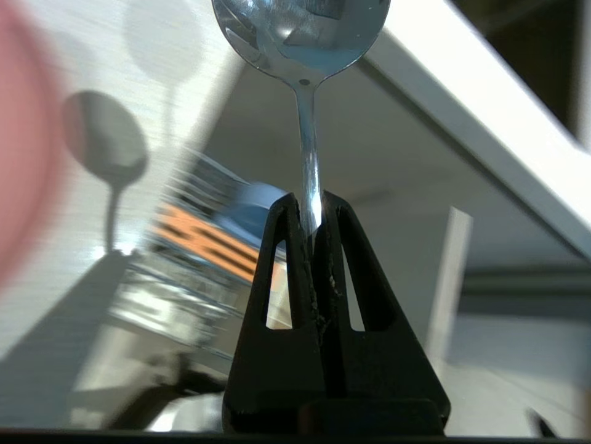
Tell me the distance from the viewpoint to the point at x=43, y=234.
204 millimeters
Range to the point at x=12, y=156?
202 millimeters
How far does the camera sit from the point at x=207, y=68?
264 millimeters
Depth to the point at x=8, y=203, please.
198 millimeters
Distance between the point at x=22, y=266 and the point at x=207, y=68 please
164 millimeters
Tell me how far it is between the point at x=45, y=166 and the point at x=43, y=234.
37 millimeters
